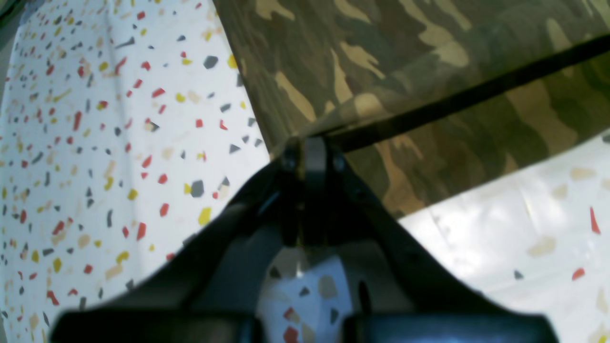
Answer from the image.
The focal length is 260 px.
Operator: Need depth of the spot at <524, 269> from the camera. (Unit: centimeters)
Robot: 13.4cm
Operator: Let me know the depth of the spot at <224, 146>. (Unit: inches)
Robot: 8.3in
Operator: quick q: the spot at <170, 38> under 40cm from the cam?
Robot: yes
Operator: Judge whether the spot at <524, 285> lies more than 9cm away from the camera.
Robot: yes
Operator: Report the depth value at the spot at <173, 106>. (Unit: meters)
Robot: 0.235m
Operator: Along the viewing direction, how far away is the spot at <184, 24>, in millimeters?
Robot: 255mm
